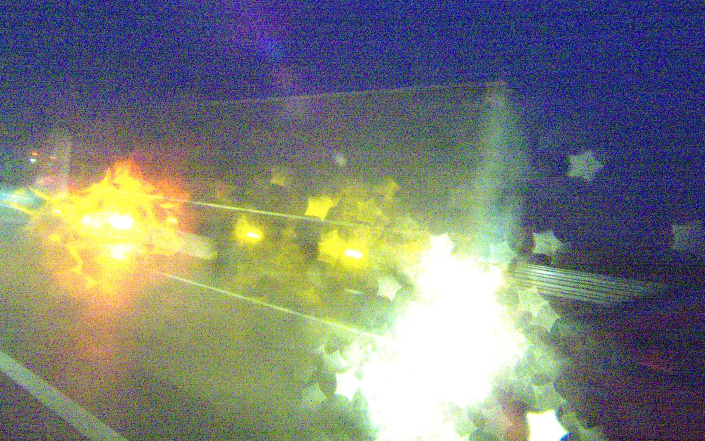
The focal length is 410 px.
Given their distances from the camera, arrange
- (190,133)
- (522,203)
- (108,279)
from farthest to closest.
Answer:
(190,133)
(108,279)
(522,203)

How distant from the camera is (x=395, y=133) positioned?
7.33m

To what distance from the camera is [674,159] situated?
233 inches

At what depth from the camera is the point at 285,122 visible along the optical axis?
28.9 feet

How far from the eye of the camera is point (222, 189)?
970 centimetres

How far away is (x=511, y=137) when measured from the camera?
20.4 feet

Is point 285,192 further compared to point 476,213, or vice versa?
point 285,192

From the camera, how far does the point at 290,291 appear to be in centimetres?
843

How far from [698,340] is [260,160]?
798 cm

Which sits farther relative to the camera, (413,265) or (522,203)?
(413,265)

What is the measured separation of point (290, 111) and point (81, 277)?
4.87 metres

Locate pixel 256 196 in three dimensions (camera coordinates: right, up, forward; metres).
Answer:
(-2.12, 0.50, 9.06)

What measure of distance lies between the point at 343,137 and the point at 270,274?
313cm

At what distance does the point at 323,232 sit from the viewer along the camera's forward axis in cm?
794

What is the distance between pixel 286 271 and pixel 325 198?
183 centimetres

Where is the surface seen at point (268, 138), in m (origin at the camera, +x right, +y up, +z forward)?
(-1.84, 1.73, 9.06)

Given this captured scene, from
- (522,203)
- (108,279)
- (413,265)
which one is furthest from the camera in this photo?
(108,279)

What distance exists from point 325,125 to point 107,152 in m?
8.08

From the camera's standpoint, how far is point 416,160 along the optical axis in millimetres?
6990

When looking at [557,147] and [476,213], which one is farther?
[557,147]

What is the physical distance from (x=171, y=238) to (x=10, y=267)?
3551 mm

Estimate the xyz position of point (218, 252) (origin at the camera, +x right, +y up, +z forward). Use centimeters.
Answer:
(-309, -71, 952)

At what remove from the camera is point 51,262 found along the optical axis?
821cm
